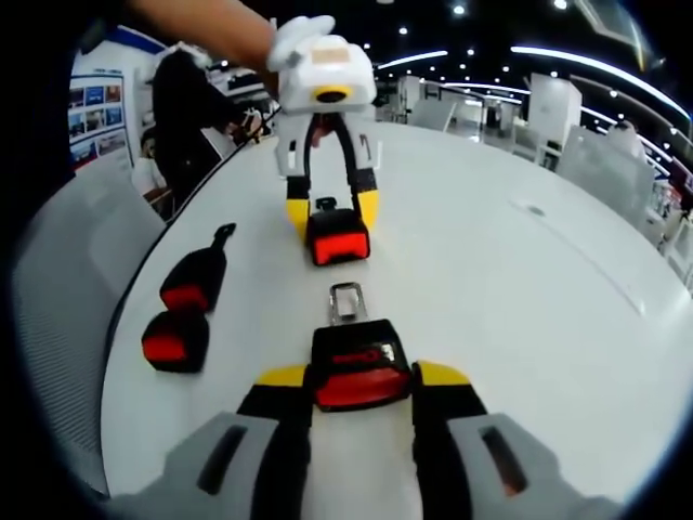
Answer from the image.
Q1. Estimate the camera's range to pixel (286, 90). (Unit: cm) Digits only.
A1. 11.7

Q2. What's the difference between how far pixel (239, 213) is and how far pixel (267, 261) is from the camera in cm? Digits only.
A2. 9.2

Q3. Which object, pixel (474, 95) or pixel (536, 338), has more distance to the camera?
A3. pixel (474, 95)

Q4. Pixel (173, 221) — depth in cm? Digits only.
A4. 31.8

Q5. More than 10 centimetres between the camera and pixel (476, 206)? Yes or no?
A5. yes

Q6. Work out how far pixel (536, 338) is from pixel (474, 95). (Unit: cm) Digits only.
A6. 662.5

